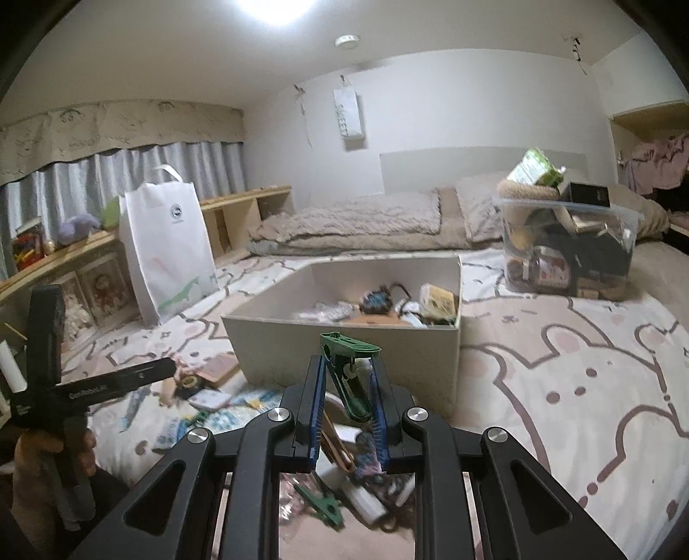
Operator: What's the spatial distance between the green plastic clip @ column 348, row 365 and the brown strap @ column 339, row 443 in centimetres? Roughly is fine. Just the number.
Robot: 12
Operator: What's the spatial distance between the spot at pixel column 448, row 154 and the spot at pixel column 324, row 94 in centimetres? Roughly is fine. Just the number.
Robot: 76
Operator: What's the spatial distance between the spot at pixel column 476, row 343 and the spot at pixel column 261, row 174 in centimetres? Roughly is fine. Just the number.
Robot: 161
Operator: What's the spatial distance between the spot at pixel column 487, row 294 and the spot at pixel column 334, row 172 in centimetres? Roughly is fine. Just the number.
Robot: 115
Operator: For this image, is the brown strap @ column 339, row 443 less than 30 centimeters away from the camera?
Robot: yes
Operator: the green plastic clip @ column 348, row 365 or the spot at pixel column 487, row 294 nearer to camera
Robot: green plastic clip @ column 348, row 365
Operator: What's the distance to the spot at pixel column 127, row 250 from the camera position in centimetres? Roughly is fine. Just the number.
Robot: 52
